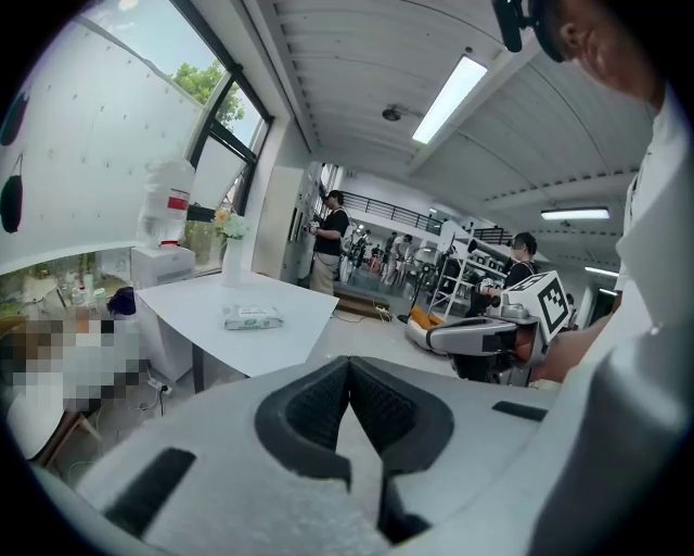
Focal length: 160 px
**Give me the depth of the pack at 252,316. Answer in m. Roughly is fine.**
Around 0.5 m

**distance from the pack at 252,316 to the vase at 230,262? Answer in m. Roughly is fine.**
Around 0.4 m

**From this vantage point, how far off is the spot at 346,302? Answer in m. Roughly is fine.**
Around 2.9 m

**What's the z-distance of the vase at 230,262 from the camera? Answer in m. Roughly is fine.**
Around 0.7 m

